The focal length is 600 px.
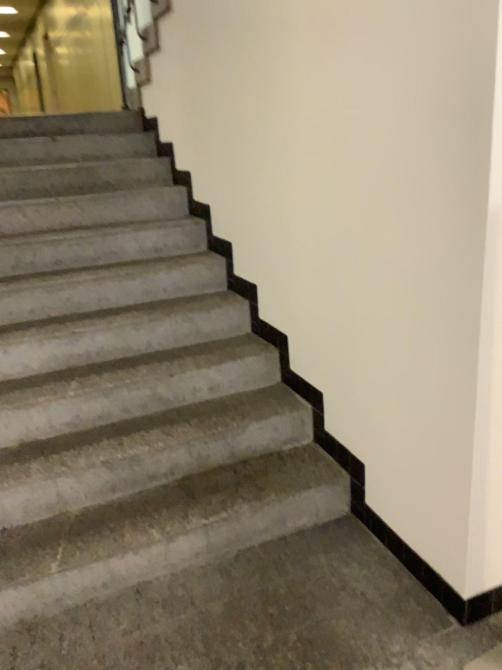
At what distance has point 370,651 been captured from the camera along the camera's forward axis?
67.2 inches

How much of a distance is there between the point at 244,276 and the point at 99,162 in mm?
1478

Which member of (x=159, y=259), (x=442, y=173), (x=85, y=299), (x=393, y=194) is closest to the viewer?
(x=442, y=173)

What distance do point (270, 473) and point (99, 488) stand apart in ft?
2.12

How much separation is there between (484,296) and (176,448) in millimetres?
1332

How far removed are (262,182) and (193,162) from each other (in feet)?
3.14

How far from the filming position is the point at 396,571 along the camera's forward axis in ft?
6.60

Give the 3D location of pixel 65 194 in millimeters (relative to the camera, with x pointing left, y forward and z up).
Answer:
(1085, 3521, 824)

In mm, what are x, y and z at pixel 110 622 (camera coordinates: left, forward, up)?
(427, 1869, -876)

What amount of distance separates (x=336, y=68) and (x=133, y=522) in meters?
1.64

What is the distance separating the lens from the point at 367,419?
2.09 m

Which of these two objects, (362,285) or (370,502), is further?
(370,502)

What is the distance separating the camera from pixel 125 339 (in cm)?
274

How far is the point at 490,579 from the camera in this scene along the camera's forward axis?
179 centimetres

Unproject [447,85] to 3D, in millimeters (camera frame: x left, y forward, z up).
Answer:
(-475, 1437, 602)

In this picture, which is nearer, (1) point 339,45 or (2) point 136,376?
(1) point 339,45

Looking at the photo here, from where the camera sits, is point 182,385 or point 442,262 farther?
point 182,385

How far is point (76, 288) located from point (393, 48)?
6.23 feet

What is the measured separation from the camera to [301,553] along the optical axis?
2.12 metres

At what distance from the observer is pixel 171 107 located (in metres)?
3.53

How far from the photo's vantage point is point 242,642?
1.76 metres

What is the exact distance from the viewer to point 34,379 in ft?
8.19

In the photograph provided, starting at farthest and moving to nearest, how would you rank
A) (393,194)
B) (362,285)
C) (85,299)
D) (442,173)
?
(85,299) > (362,285) > (393,194) > (442,173)
